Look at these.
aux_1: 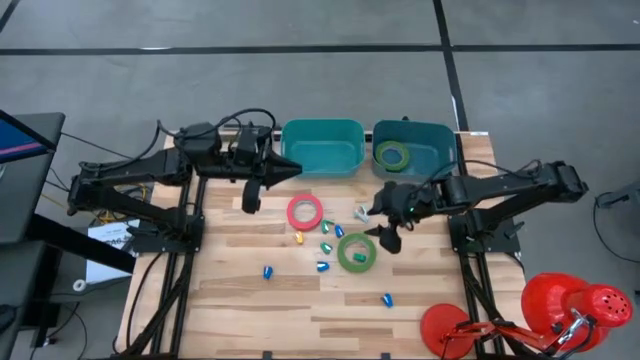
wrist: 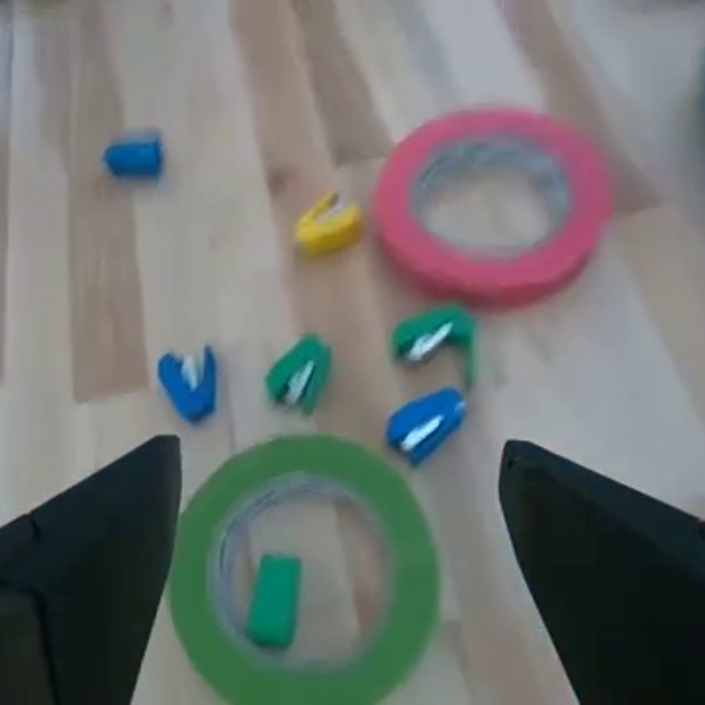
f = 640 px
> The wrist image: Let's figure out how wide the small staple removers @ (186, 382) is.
2.8 cm
